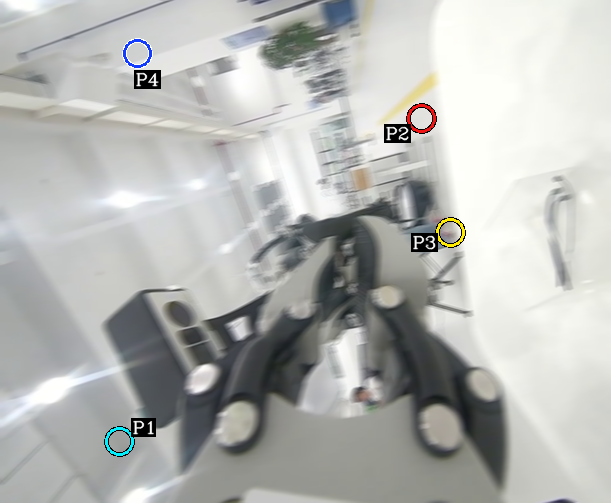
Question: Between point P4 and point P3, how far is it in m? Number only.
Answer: 5.32

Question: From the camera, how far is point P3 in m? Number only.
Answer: 2.41

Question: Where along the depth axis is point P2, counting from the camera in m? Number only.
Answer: 2.45

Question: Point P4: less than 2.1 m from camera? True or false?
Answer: false

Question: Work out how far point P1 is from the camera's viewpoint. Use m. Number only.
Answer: 4.08

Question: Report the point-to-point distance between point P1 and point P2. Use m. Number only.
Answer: 5.48

